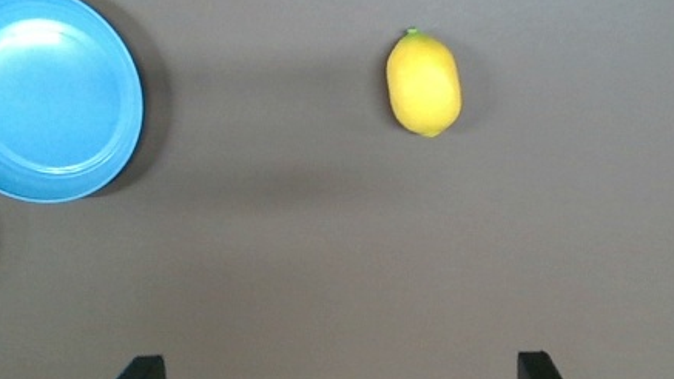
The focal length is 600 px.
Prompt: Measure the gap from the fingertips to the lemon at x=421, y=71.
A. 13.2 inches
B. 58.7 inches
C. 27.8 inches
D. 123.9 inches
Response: A

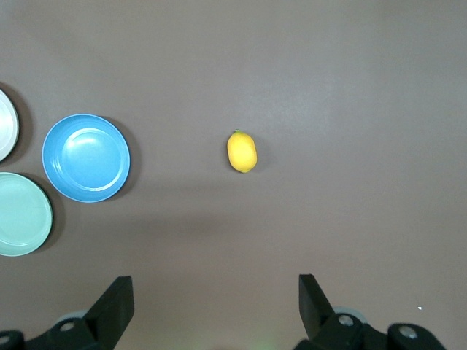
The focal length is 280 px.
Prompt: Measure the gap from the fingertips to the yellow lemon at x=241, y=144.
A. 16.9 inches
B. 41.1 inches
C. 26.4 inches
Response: A

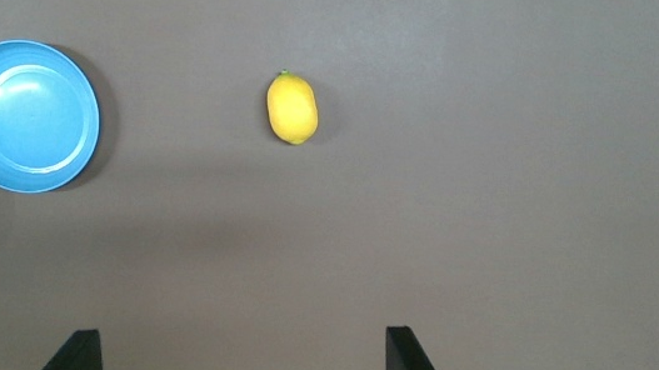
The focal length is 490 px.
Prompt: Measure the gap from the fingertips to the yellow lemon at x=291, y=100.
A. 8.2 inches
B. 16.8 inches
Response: B

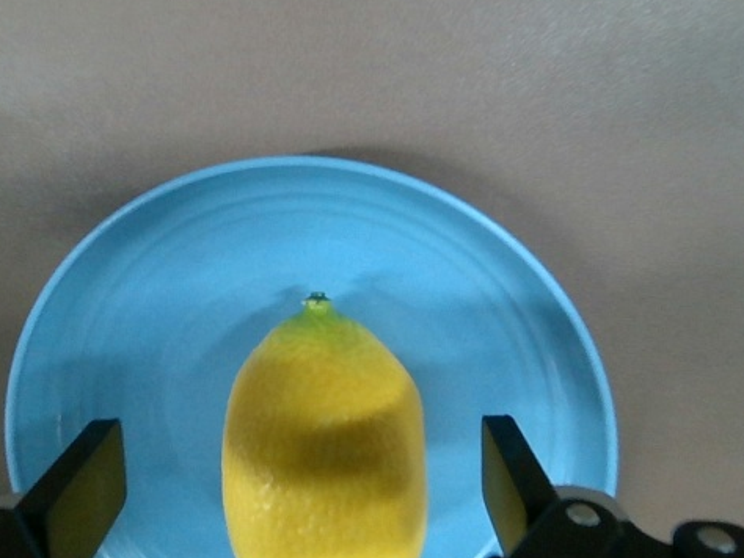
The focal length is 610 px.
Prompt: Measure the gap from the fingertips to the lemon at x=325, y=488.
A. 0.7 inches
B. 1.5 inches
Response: A

